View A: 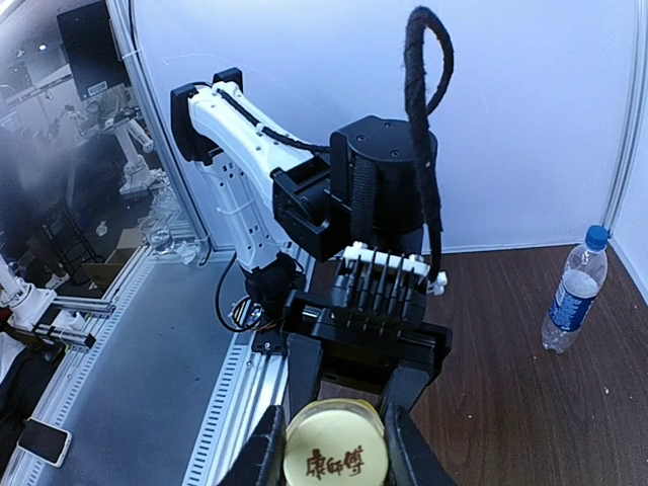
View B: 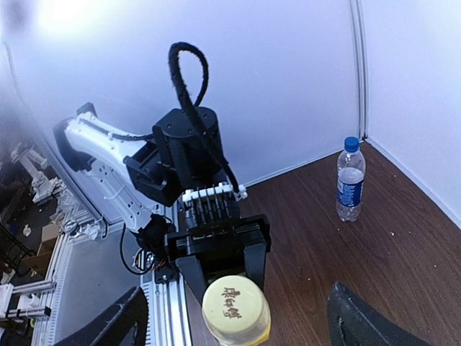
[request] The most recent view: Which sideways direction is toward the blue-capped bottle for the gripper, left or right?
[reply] right
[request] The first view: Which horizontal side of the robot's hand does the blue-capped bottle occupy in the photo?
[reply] right
